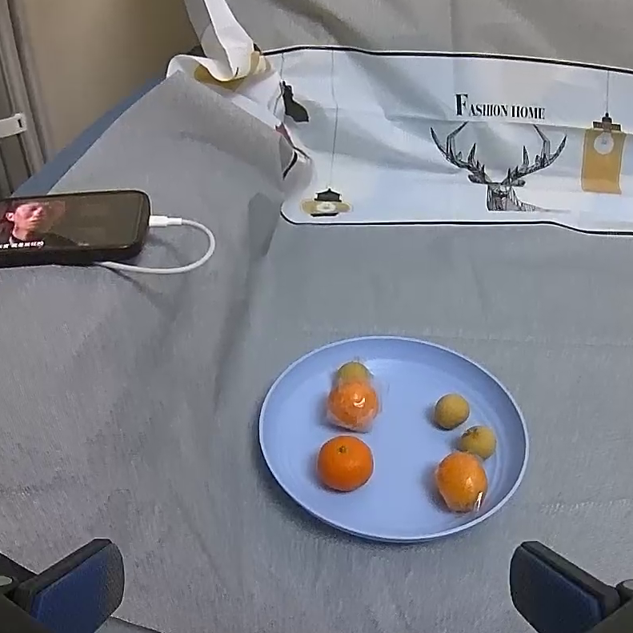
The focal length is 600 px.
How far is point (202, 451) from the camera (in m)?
0.39
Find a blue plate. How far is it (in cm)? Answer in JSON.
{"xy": [290, 474], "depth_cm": 41.7}
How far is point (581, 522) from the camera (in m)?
0.40
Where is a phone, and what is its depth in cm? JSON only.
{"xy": [33, 230], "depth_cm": 35.4}
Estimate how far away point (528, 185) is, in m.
0.75
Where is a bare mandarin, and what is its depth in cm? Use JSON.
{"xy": [344, 463], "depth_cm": 40.5}
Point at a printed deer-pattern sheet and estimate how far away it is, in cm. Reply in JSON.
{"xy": [577, 149], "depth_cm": 72.1}
